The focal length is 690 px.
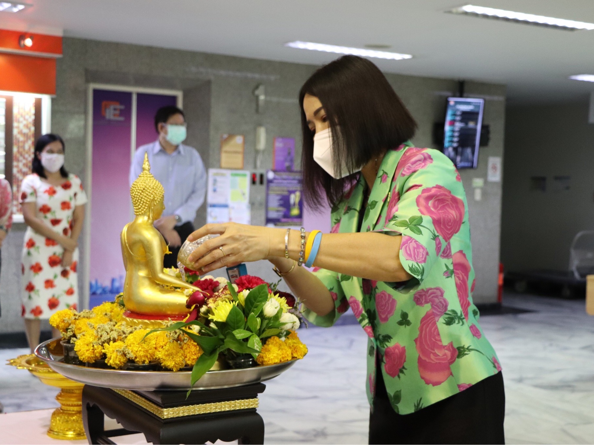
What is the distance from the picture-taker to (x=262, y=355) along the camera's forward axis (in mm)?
1267

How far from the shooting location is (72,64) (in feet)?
19.5

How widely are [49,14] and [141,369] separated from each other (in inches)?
180

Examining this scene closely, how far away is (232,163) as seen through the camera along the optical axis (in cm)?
673

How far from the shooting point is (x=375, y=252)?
123 centimetres

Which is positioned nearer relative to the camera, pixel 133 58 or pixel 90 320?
pixel 90 320

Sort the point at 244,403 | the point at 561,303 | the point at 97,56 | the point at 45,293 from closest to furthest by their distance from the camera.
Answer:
the point at 244,403
the point at 45,293
the point at 97,56
the point at 561,303

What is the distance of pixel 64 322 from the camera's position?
4.90 ft

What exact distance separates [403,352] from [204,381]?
439mm

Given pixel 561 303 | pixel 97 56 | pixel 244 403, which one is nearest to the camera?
pixel 244 403

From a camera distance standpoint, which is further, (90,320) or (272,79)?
(272,79)

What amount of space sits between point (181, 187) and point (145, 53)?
129 cm

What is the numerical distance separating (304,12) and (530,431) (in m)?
3.12

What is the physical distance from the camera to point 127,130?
261 inches

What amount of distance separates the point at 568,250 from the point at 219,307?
9.98 meters

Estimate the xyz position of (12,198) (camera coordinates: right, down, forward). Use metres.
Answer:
(-2.33, -0.19, 5.70)

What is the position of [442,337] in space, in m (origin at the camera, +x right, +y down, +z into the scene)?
(0.30, 0.23, 1.39)

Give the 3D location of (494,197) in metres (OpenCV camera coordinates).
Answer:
(2.39, -0.31, 8.30)

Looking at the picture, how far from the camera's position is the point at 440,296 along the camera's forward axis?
4.58 ft

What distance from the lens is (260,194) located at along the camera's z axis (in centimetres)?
693

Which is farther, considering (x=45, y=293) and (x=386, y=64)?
(x=386, y=64)

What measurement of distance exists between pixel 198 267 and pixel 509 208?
10723 millimetres

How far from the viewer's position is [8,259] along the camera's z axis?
5.75m
